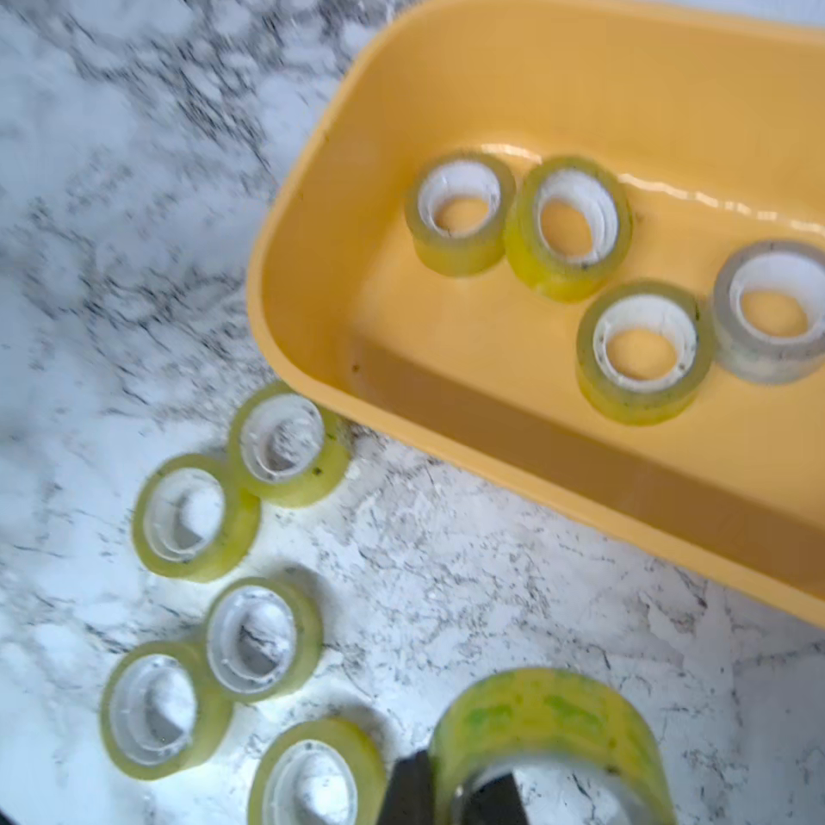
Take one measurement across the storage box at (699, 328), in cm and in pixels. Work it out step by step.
Physical size ≈ 16.4 cm
Edge pixels: (628, 542), (800, 28)
Apparent size = √((800 - 628)² + (542 - 28)²) = 542 px
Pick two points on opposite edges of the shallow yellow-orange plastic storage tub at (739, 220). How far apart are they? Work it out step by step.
Physical size ≈ 16.4 cm
Edge pixels: (625, 541), (808, 30)
Apparent size = √((808 - 625)² + (541 - 30)²) = 543 px
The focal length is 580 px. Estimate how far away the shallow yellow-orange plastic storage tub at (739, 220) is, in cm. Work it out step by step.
Distance from the camera = focal length × physical size / apparent size = 580 × 16.4 / 543 = 17.5 cm
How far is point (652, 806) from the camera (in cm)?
8.5
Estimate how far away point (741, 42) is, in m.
0.190
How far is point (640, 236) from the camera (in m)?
0.246
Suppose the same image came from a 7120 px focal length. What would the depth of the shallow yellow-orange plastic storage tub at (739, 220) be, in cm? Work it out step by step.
Distance from the camera = focal length × physical size / apparent size = 7120 × 16.4 / 543 = 215.0 cm
